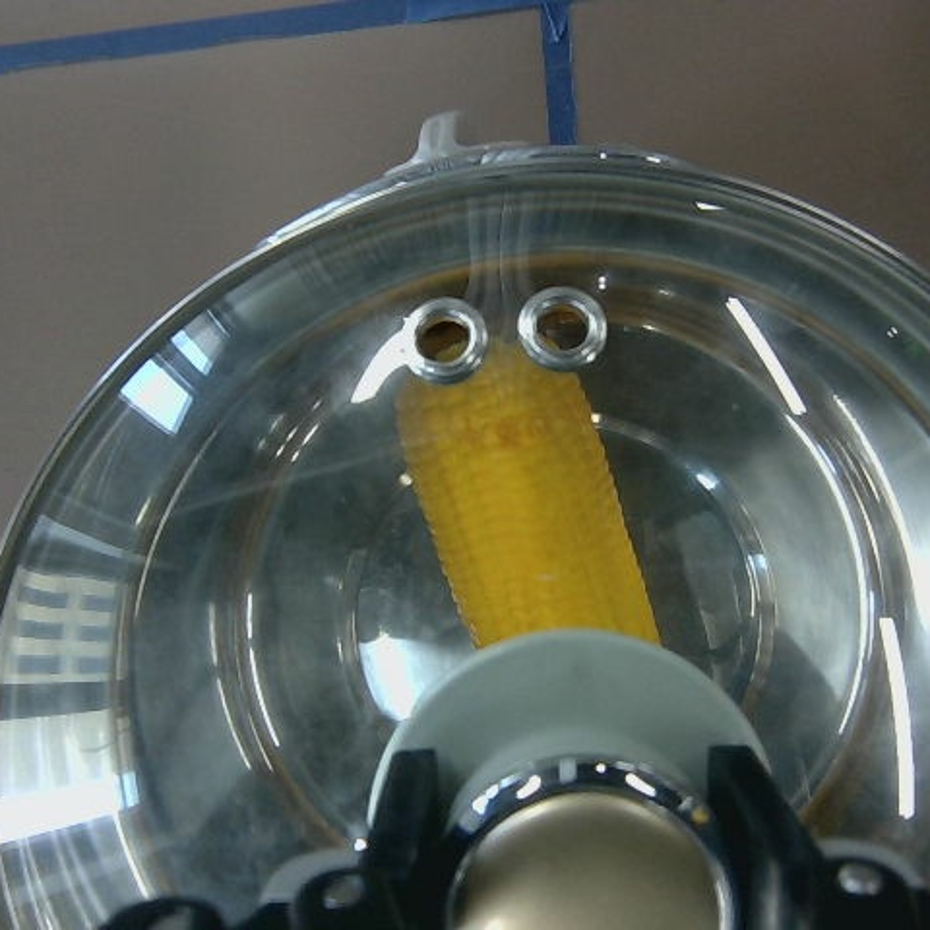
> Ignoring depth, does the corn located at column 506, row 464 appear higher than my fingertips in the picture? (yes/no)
yes
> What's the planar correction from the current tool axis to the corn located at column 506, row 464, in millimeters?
12 left, then 53 up
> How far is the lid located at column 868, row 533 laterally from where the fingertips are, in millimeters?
84 right
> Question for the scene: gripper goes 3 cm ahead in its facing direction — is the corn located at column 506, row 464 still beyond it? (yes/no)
yes
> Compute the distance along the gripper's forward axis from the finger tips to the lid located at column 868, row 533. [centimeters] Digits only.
7.9
